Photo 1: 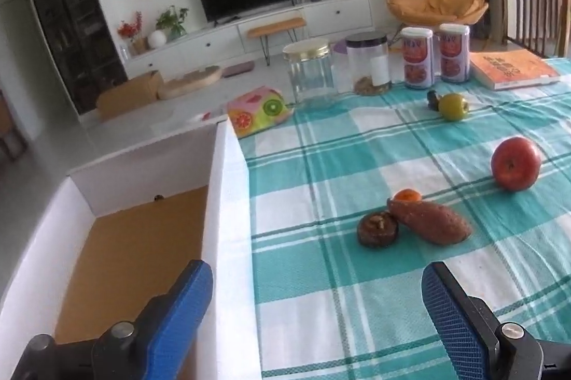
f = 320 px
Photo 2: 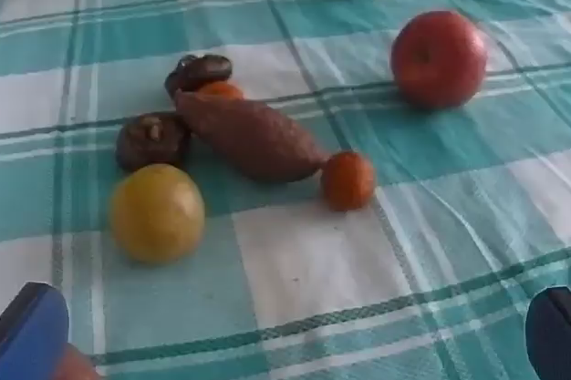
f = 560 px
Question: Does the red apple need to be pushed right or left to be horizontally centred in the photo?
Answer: Left

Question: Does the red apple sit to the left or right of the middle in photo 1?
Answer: Right

